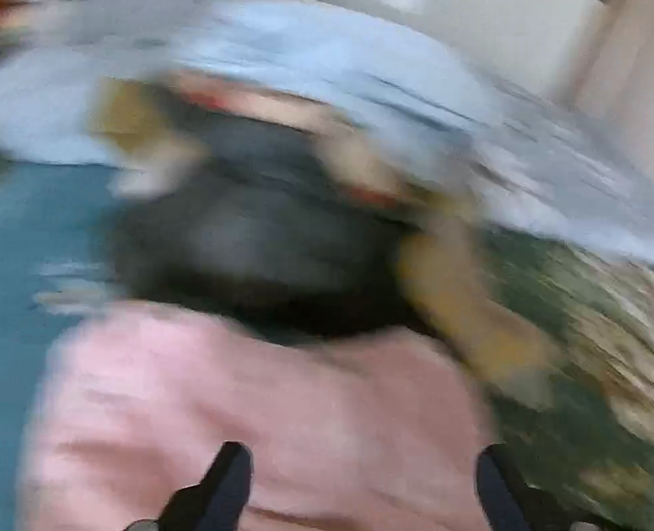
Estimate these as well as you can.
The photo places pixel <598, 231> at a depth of 22 inches.
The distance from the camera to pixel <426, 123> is 11 inches.
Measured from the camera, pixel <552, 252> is 21 inches away.
